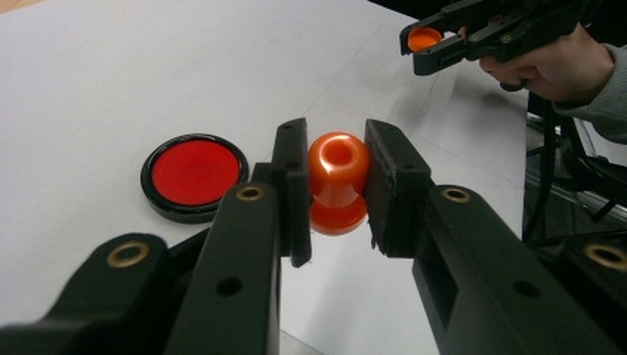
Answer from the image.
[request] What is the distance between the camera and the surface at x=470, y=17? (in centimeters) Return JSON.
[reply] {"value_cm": 27.8}
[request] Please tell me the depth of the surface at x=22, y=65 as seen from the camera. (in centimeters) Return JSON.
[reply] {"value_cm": 26.1}
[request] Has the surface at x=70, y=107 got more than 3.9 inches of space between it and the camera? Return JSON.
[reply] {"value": true}
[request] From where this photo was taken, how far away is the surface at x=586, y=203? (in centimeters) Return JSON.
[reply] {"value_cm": 125.4}
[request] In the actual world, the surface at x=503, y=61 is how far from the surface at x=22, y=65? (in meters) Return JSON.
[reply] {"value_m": 0.388}
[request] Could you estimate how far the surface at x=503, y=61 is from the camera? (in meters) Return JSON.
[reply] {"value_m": 0.250}
